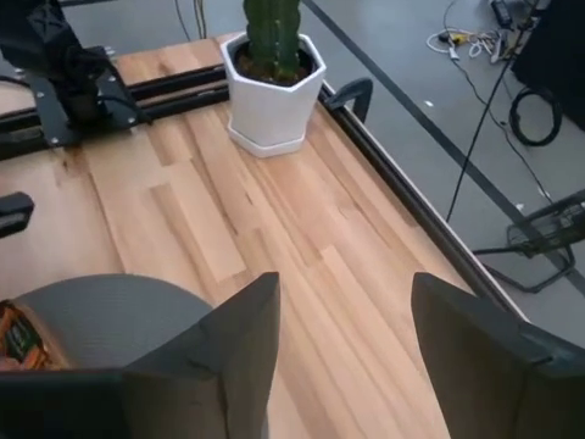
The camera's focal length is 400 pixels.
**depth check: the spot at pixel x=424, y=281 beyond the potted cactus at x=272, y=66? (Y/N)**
N

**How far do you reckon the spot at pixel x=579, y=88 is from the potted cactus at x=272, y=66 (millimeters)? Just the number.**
2122

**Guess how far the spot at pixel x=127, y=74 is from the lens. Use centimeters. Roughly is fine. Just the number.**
69

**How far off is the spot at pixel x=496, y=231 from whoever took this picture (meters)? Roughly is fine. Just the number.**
1.59

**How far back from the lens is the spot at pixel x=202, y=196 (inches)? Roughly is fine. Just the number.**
22

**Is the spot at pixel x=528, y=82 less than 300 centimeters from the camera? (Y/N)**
Y

